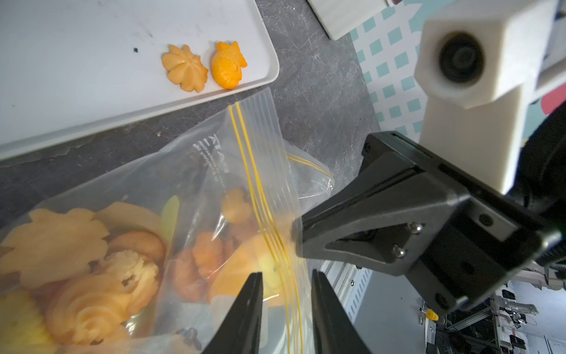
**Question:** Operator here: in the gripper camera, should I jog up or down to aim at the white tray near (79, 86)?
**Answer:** up

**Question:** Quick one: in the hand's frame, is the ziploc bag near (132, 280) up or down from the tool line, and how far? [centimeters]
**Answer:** 2.7 down

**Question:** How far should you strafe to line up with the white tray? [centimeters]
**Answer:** 15.1 to the left

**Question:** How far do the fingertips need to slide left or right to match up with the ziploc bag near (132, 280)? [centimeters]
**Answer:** 9.7 to the left

